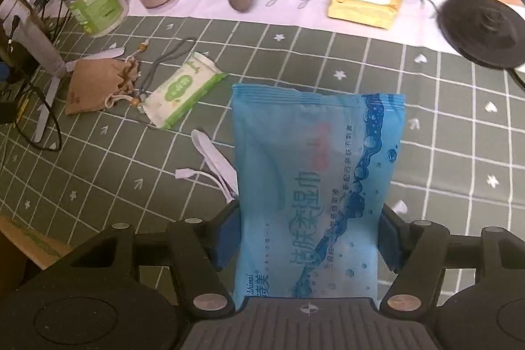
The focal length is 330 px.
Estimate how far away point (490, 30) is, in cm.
39.6
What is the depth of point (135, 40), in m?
0.48
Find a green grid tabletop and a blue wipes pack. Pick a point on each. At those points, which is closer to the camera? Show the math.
Green grid tabletop: at (467, 131), depth ≈ 34.6 cm
Blue wipes pack: at (313, 175), depth ≈ 12.7 cm
Comparison: 12.7 < 34.6
Answer: blue wipes pack
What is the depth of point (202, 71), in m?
0.40
